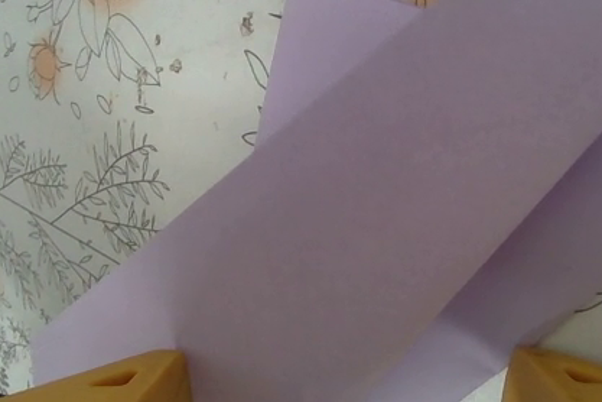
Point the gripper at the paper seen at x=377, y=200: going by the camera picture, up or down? up
